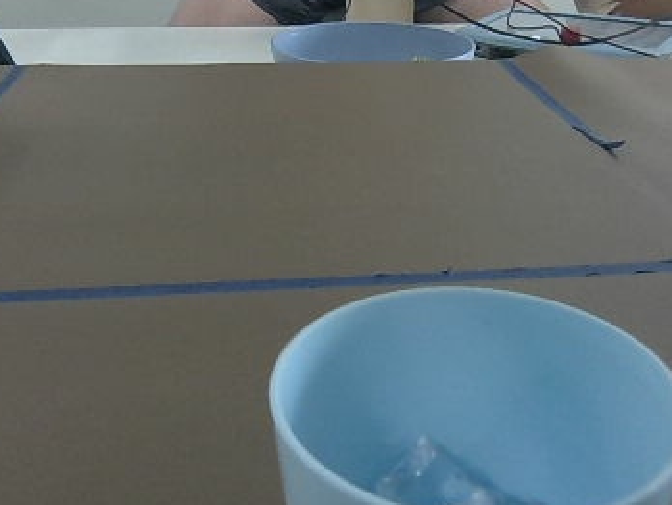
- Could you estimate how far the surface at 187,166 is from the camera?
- 523 millimeters.
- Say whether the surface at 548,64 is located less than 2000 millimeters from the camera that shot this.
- Yep.
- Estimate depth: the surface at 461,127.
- 590 millimeters.
